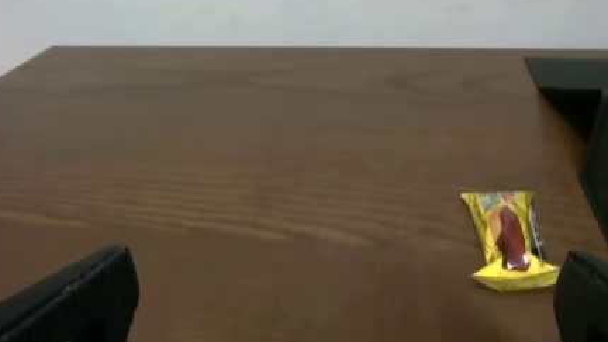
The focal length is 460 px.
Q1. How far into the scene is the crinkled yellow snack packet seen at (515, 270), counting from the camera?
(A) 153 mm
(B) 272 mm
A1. B

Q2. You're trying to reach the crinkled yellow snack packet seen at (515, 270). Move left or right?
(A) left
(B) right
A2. B

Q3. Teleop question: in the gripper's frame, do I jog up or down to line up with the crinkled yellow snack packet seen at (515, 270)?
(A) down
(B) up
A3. A

